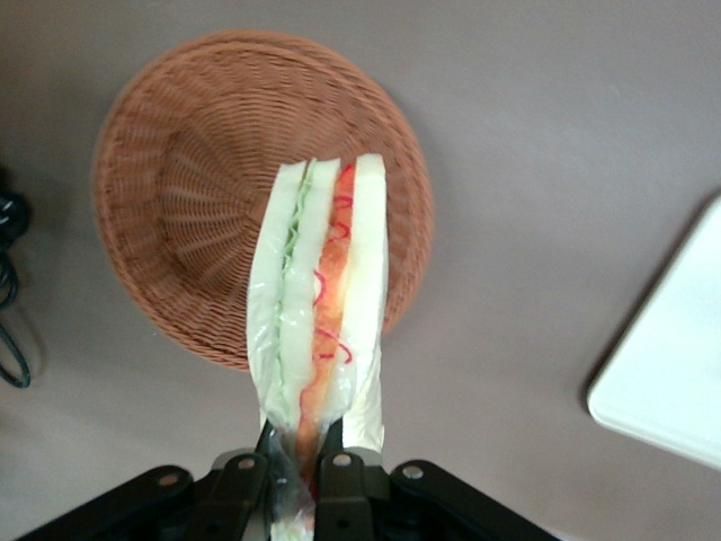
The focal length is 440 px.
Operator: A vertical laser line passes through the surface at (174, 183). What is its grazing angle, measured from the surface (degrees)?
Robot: 88°
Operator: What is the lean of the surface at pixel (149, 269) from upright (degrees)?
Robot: 31°
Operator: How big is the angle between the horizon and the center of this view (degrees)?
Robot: 71°
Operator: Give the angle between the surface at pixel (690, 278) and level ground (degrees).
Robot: 1°
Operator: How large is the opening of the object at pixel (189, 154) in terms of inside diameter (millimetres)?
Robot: 265 mm
